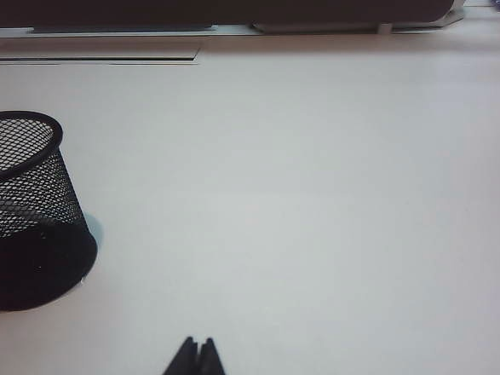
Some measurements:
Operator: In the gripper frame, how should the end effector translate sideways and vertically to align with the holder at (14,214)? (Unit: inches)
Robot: 4.9 inches left; 1.8 inches down
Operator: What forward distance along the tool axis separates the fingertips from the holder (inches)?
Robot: 5.1 inches
